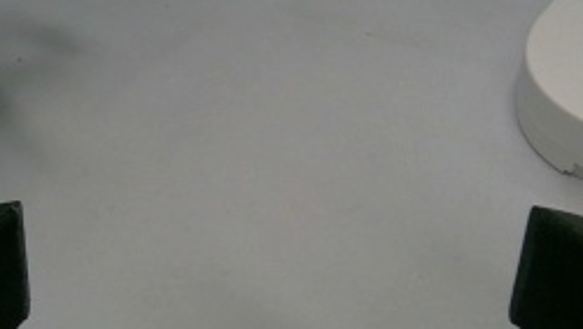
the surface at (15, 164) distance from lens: 284 mm
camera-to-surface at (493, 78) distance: 240 mm
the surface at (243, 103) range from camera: 270 mm
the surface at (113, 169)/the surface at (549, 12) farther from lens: The surface at (113, 169)
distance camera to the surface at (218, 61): 300 mm
